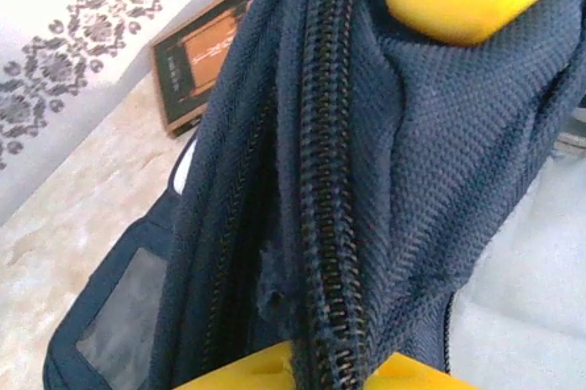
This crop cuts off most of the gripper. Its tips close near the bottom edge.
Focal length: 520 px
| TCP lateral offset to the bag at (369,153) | 0.5 cm right |
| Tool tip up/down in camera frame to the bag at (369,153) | up |
